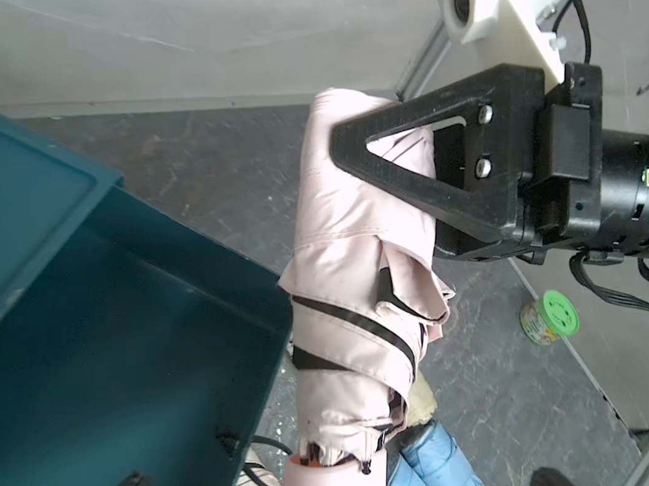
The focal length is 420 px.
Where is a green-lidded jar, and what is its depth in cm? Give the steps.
Pixel: (548, 316)
Edges: (526, 335), (572, 304)
Size in pixels = sqrt((572 - 526)^2 + (335 - 304)^2) = 55 px
Physical size: about 8.4 cm
Depth = focal length * physical size / size in pixels = 420 * 8.4 / 55 = 64.1 cm
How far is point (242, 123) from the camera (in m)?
0.627
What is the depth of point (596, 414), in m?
0.631
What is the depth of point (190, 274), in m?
0.290
